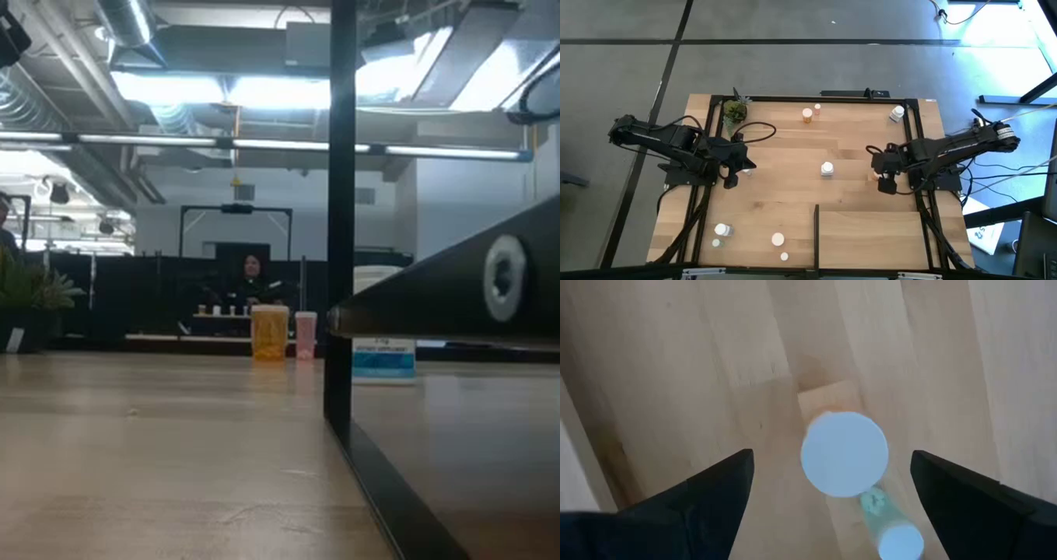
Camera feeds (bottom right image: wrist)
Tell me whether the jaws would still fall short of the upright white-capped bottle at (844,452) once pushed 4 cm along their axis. Nope
